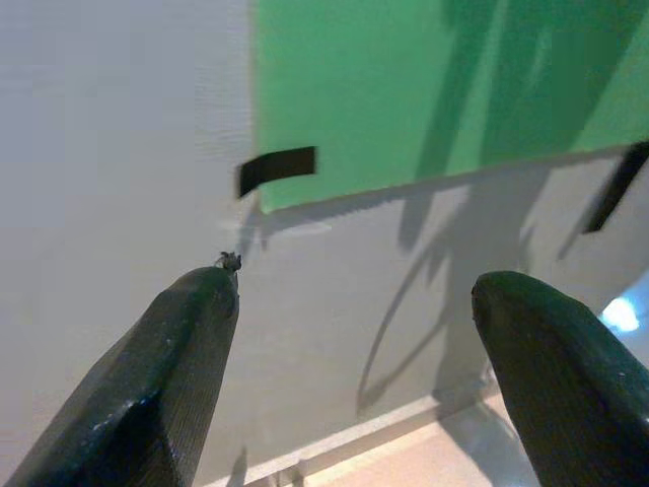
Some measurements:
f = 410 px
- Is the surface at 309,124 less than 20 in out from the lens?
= yes
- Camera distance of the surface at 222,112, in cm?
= 18.9
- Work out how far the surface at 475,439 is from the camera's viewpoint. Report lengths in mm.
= 699
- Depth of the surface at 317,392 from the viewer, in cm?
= 46.5
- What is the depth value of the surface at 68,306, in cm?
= 23.4
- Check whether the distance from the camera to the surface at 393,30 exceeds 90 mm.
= yes
